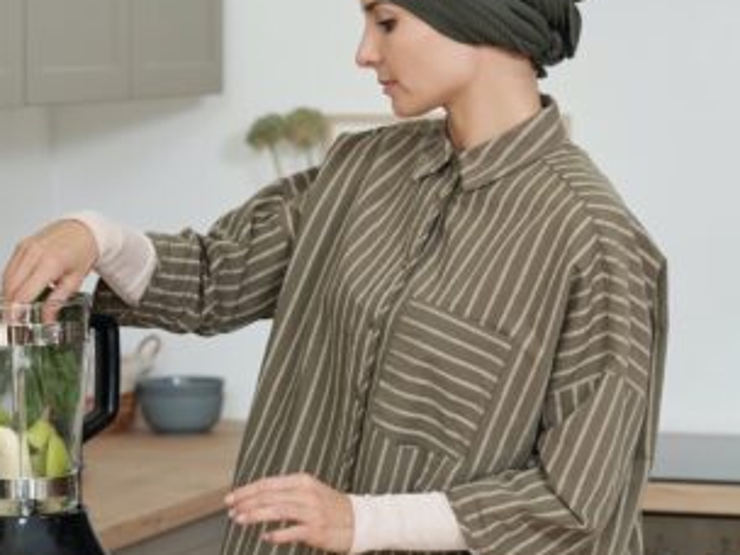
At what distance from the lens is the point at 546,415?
103 inches

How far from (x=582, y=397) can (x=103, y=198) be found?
8.44 ft

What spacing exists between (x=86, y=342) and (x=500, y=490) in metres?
0.44

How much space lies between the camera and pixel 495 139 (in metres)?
2.71

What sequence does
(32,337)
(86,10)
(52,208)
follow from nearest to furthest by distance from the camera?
(32,337) < (86,10) < (52,208)

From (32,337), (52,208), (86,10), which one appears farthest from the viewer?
(52,208)

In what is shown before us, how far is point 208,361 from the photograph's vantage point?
16.3 feet

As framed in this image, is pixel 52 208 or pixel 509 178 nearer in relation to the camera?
pixel 509 178

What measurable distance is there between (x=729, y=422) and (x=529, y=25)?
214 centimetres

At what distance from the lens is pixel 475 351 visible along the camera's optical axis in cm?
265

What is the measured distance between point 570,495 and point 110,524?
1338 mm

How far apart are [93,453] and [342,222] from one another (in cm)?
174

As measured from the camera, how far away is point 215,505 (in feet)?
13.5

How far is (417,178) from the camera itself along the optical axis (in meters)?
2.77

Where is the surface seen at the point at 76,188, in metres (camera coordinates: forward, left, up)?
(5.04, 0.57, 0.17)

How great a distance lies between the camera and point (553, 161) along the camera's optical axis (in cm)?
272

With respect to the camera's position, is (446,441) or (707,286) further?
(707,286)

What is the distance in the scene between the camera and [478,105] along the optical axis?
107 inches

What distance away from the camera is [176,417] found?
4.73 meters

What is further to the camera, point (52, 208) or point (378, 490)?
point (52, 208)

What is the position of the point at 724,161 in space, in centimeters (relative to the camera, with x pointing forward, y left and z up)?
(467, -64, 21)

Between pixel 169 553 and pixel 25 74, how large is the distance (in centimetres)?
79

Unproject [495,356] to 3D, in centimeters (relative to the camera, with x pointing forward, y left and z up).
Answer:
(264, -13, -8)
